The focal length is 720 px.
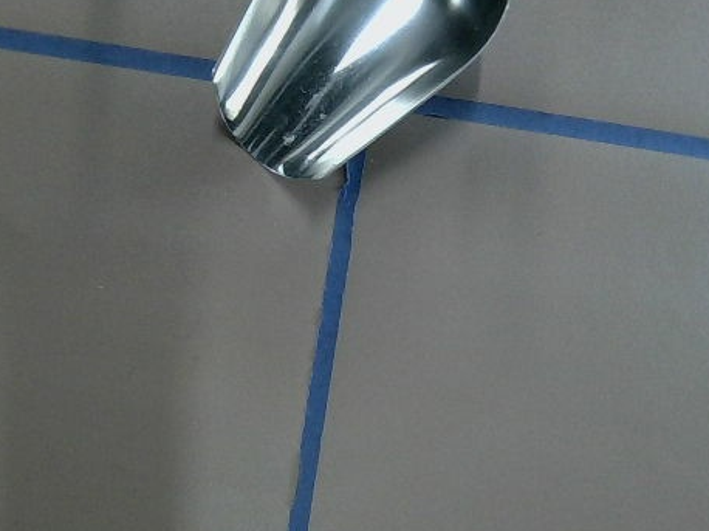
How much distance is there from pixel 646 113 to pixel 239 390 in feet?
0.787

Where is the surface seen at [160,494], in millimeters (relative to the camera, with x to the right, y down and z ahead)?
(-96, 113, 344)

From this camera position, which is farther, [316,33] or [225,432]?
[225,432]

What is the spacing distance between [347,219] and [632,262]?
0.466 ft

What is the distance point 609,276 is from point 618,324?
0.024m

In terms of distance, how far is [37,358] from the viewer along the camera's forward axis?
33.6cm

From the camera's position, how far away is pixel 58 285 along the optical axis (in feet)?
1.104

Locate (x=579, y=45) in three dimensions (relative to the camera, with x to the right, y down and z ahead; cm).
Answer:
(10.8, -10.5, 35.6)

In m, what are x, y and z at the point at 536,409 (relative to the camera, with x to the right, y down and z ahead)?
(0.090, 0.072, 0.359)

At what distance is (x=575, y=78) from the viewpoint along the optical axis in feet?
1.170

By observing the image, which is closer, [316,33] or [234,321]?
[316,33]

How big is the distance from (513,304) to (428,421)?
0.072 meters

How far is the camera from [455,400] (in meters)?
0.355

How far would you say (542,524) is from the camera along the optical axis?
0.361 m

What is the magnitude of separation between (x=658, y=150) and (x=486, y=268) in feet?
0.333

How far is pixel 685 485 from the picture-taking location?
36.7 cm

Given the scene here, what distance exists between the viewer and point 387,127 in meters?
0.328

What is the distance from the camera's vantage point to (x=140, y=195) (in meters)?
0.339

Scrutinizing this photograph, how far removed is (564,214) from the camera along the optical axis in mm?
358
